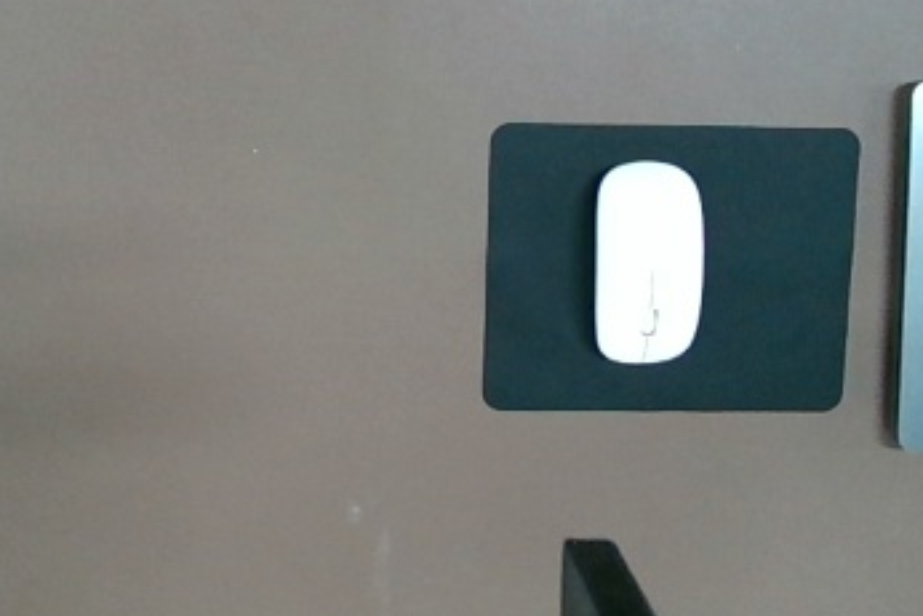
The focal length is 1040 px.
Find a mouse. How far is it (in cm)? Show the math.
Pixel: (646, 198)
Edges: (649, 161), (649, 364)
Span in the image = 364 − 161 = 203 px
Physical span ≈ 11.4 cm
Distance from the camera = focal length × physical span / span in the image = 1040 × 11.4 / 203 = 58.4 cm
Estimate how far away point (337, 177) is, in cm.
56.8
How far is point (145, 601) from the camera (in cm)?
59.6
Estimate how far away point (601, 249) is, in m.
0.568
